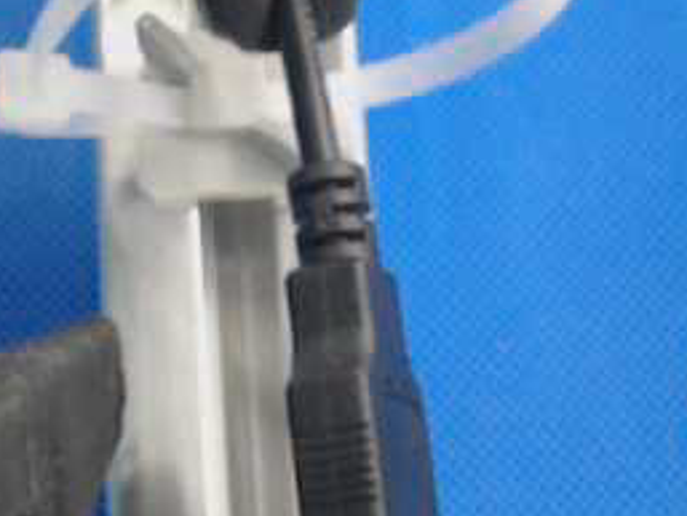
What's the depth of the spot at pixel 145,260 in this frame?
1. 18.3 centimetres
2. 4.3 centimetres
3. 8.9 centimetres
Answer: 1.
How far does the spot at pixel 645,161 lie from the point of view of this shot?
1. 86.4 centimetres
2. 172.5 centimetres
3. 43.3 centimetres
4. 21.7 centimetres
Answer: 4.
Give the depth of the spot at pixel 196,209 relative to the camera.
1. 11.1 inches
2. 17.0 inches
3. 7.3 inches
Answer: 3.
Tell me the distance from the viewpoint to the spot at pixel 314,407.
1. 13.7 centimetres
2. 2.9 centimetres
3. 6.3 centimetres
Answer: 1.
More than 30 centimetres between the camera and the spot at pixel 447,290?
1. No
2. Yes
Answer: 1.
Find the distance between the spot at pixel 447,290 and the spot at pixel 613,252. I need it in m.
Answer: 0.022 metres
